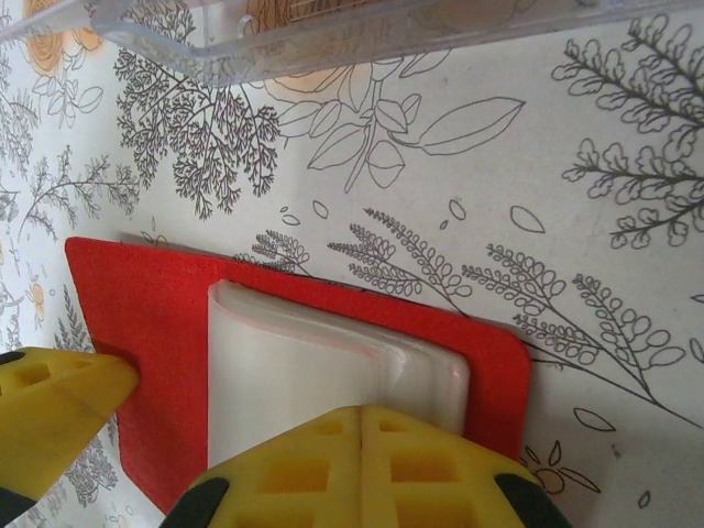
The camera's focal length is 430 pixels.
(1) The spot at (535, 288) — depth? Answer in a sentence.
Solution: From the viewpoint of this photo, the spot at (535, 288) is 0.077m away.
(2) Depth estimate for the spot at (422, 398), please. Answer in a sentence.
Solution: In camera coordinates, the spot at (422, 398) has a depth of 0.087m.
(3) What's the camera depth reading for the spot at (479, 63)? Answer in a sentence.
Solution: The spot at (479, 63) has a depth from the camera of 0.078m.
